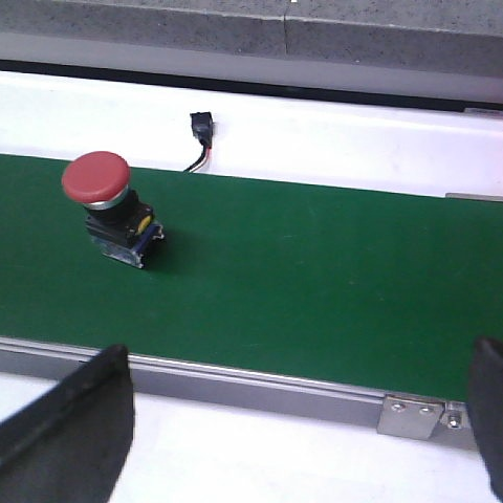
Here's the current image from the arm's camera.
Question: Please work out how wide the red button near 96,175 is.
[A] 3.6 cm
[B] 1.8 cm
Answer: A

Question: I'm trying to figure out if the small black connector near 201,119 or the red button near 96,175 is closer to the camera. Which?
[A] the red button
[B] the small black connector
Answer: A

